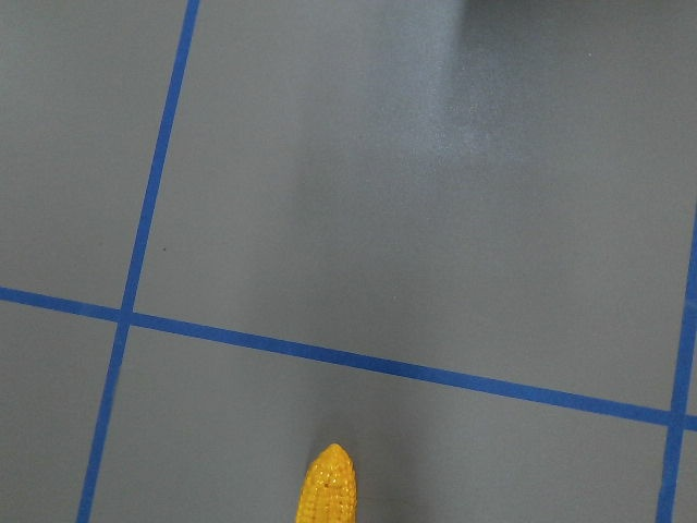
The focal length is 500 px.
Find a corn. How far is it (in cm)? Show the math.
Position in the image: (328, 495)
Edge pixels: (304, 483), (355, 483)
Apparent size = 355 - 304 = 51 px
Actual size: about 3.6 cm
Distance from the camera = focal length * actual size / apparent size = 500 * 3.6 / 51 = 35.3 cm
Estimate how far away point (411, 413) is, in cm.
36.4
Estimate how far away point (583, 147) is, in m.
0.368
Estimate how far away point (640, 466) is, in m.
0.345
